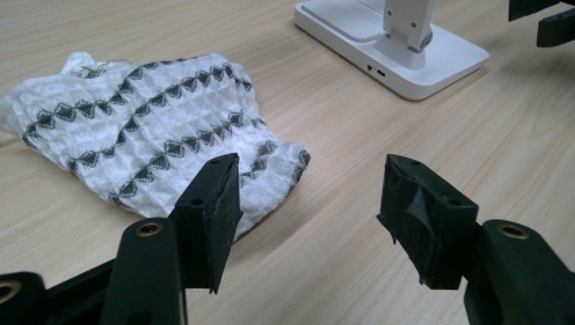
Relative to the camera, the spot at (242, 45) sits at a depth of 284 mm.
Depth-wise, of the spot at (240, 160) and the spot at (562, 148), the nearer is the spot at (240, 160).
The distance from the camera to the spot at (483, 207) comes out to 180 mm.
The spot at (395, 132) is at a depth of 218 mm.
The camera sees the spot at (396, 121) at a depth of 226 mm.
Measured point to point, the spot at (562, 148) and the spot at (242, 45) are 278 mm apart.
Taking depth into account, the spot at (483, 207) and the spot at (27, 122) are 268 mm apart.
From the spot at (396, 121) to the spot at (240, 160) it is 127 mm.
